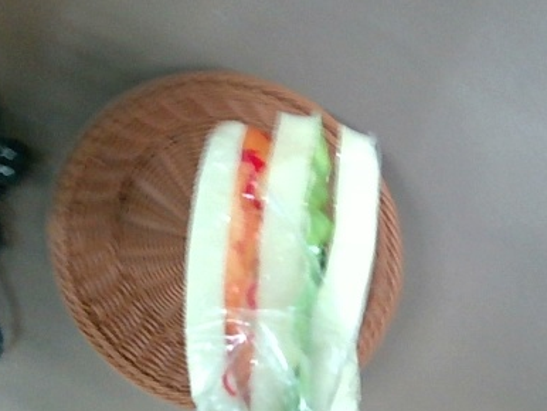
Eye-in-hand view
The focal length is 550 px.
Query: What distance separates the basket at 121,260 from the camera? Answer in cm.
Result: 52.1 cm, roughly.
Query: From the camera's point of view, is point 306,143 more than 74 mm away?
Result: Yep
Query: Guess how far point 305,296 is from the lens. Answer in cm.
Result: Around 15.2 cm.
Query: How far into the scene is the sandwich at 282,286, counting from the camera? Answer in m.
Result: The sandwich at 282,286 sits about 0.152 m away.
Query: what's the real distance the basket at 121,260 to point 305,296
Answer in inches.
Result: Roughly 15.6 in.
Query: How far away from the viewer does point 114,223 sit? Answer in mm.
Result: It's about 512 mm away.
